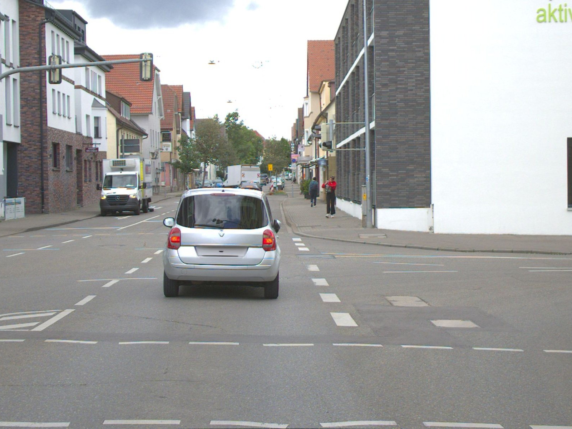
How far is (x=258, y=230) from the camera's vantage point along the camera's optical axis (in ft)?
55.1

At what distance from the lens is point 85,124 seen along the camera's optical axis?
69.8 metres

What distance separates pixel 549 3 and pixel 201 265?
25.4 m

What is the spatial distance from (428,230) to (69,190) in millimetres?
29040

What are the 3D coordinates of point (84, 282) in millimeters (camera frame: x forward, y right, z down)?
(20071, -3305, 1114)

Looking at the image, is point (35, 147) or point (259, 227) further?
point (35, 147)

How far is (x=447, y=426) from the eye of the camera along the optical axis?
26.9ft

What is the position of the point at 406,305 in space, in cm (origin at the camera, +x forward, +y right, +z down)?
(1715, 168, 126)

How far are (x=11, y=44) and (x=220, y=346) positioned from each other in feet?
153

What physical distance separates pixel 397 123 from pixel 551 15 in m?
5.92

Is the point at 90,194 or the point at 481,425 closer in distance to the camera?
the point at 481,425

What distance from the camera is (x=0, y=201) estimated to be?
4839cm

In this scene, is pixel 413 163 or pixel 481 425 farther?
pixel 413 163

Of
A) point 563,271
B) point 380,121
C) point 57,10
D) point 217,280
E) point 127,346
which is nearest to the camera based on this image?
point 127,346

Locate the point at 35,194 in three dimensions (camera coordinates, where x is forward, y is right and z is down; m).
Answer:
(61.05, -12.54, -1.00)

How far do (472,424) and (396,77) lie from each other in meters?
31.7

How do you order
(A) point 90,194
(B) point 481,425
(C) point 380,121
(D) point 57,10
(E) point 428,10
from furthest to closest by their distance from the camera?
(A) point 90,194
(D) point 57,10
(C) point 380,121
(E) point 428,10
(B) point 481,425

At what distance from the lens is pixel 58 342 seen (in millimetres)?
12328

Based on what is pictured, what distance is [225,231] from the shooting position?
54.5ft

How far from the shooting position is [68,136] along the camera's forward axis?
63779 mm

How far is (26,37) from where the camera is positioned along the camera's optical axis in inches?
2378

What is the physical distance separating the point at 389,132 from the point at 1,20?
22.8m

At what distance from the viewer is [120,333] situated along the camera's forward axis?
13.3 m
